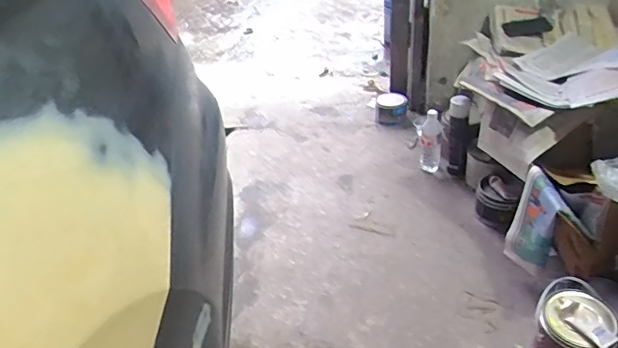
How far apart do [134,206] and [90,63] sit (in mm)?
137

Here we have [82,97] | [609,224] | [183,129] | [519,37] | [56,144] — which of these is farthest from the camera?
[519,37]

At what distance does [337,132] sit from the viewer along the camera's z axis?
6.364 feet

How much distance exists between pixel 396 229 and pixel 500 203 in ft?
1.042

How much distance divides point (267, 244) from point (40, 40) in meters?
1.071

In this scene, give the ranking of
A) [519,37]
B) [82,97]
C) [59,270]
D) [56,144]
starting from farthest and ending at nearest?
[519,37] → [82,97] → [56,144] → [59,270]

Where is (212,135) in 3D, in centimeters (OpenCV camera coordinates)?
(-15.9, -6.4, 83.3)

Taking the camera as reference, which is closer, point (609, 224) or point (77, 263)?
point (77, 263)

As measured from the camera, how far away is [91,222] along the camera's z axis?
41.2cm

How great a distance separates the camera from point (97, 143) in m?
0.448

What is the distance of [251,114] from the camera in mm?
2130

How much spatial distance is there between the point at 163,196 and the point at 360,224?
1.003 m

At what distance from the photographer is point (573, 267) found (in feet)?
3.870

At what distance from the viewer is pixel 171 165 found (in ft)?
1.964

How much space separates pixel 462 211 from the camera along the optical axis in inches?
57.81

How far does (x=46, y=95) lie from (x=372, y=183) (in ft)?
4.285

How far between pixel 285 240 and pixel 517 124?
731mm

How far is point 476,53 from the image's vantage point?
1.510 m

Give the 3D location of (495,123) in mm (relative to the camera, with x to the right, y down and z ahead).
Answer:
(515, -138, 1282)

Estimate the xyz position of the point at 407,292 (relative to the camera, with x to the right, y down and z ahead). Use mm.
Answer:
(257, 309, 1225)

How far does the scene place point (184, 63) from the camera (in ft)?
2.545

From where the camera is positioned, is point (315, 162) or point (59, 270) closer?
point (59, 270)

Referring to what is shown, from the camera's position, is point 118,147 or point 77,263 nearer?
point 77,263
